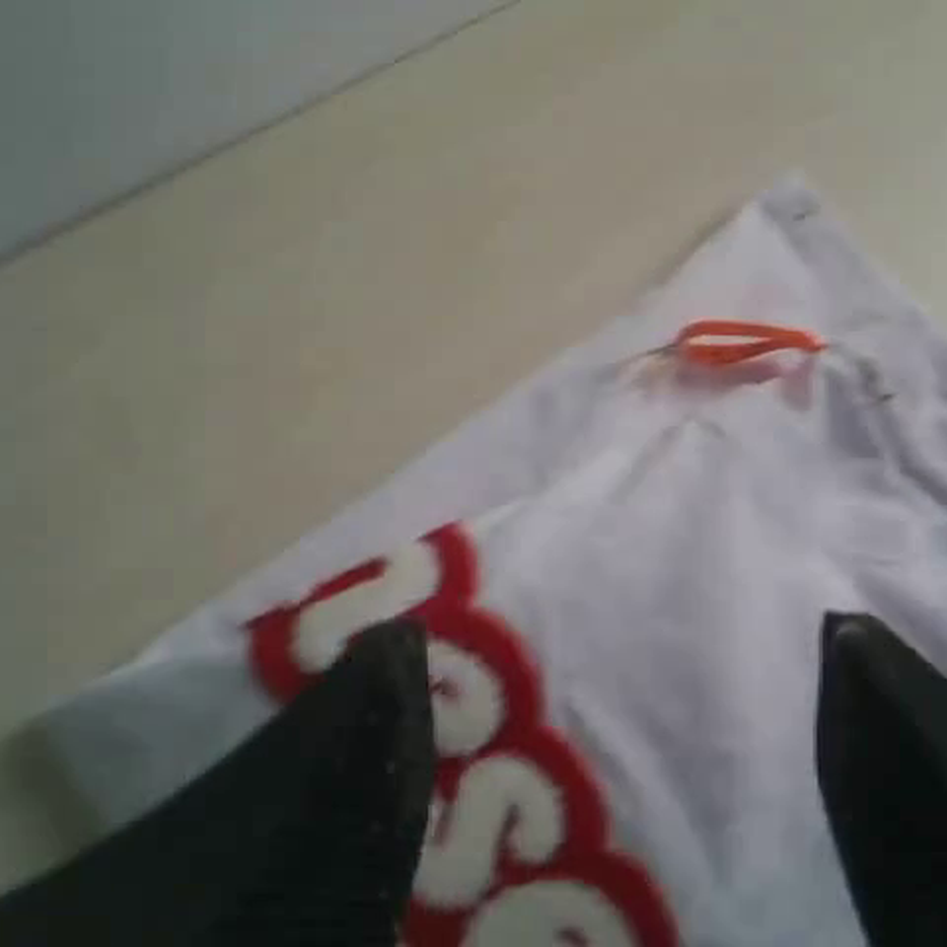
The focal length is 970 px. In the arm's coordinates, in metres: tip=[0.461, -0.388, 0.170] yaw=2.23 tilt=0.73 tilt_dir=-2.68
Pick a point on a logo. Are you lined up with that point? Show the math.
Logo: pixel (504, 758)
Where the gripper would land if lowered straight down: (506, 747)
Error right in the picture: about 0.000 m
Error up in the picture: about -0.004 m
Picture right, in the arm's axes = (cos(yaw), sin(yaw)) = (cos(2.23), sin(2.23)) = (-0.612, 0.790)
Picture up, in the arm's axes = (-sin(yaw), cos(yaw)) = (-0.790, -0.612)
Move = error right * picture right + error up * picture up = 0.000 * (-0.612, 0.790) + (-0.004) * (-0.790, -0.612) = (0.003, 0.002) m
Goal = tip + move = (0.461, -0.388) + (0.003, 0.002) = (0.464, -0.386) m
Distance to move = sqrt(0.003^2 + 0.002^2) = 0.004 m
Lined up (within 0.02 m)? 0.004 < 0.02, so yes
